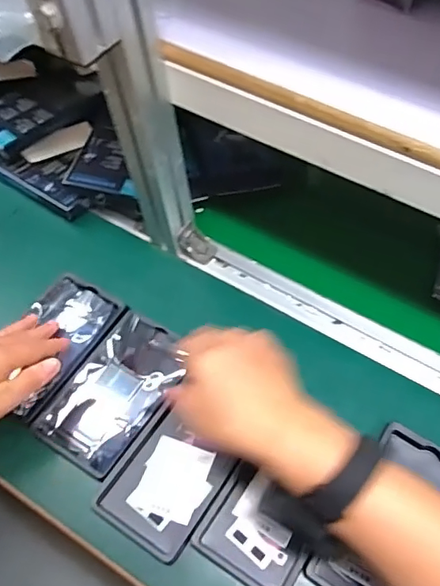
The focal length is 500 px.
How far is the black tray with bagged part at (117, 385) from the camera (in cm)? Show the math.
Edge pixels: (163, 327), (63, 455)
True size ~ 16.0 cm
Size in pixels = sqrt((163 - 63)**2 + (455 - 327)**2) = 162 px
Distance = focal length * true size / size in pixels = 500 * 16.0 / 162 = 49.4 cm
